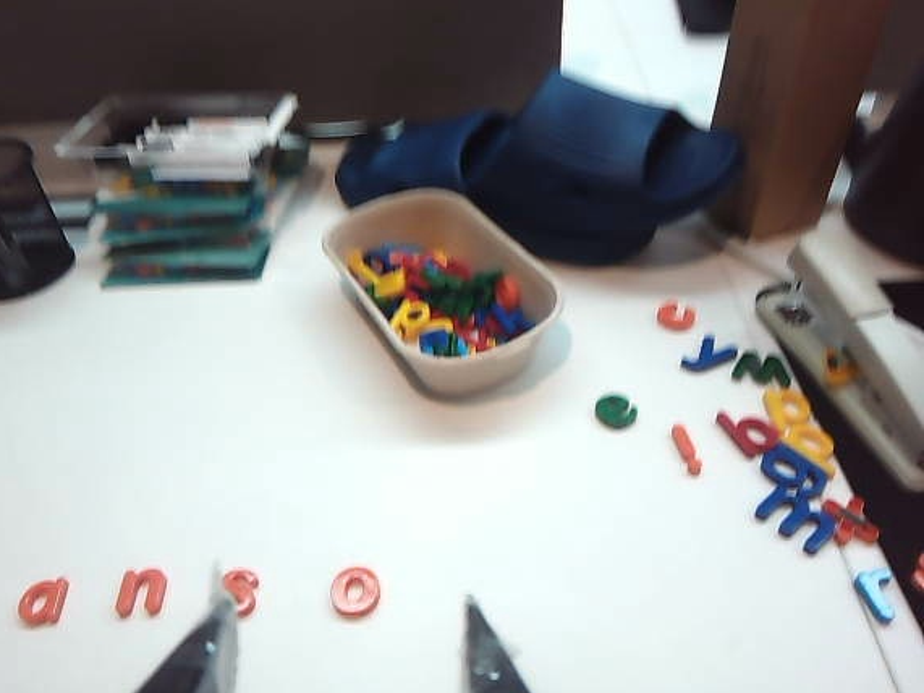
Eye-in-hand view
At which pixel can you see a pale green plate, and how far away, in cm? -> I don't see a pale green plate.
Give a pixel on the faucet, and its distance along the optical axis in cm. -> I don't see a faucet.
How much lateral travel brings the tool tip in line with the stapler at (860, 334)? -> My estimate is 24.4 cm right.
